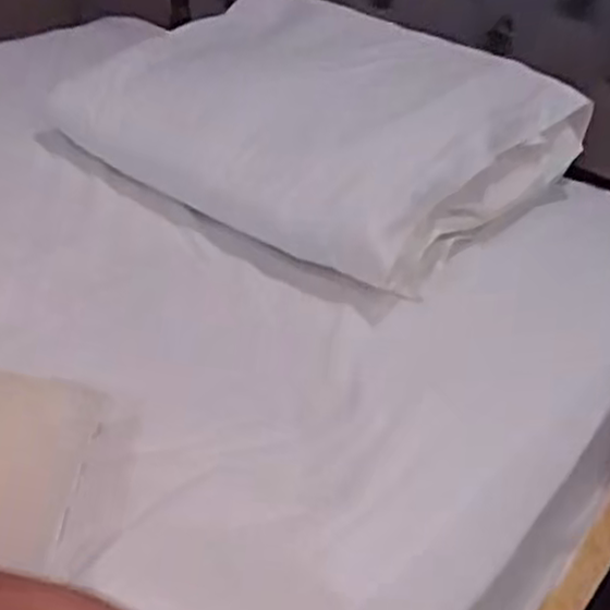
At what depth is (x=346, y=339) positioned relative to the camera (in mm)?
928

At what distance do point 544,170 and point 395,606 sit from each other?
82.5 cm

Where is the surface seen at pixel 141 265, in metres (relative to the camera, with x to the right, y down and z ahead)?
(-0.224, -0.054, 1.079)

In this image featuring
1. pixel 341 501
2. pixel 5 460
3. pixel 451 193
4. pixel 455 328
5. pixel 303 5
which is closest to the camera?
pixel 5 460

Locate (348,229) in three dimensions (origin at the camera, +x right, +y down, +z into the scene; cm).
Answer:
(5.8, -10.3, 110.8)

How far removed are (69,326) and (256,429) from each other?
1.002 feet

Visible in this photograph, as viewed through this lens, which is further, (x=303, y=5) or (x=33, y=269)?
(x=303, y=5)

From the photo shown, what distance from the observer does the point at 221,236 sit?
44.51 inches

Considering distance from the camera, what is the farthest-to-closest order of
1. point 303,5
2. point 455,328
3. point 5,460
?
1. point 303,5
2. point 455,328
3. point 5,460

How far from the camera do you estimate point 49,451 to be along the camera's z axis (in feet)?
2.114

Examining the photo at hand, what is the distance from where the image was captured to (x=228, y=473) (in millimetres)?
765

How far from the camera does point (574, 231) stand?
1216 mm

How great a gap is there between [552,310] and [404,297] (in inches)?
7.82

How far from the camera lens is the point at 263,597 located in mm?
642

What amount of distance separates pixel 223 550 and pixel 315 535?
84 mm

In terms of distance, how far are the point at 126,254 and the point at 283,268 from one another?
0.225m

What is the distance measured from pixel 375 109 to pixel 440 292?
322mm

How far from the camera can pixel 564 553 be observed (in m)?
0.943

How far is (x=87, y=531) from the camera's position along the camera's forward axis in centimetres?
65.8

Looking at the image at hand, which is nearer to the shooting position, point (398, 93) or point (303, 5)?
point (398, 93)

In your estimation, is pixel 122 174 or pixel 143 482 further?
pixel 122 174

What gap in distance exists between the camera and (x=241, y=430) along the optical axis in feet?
2.666

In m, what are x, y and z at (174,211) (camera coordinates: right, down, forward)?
(-0.192, -0.136, 1.170)
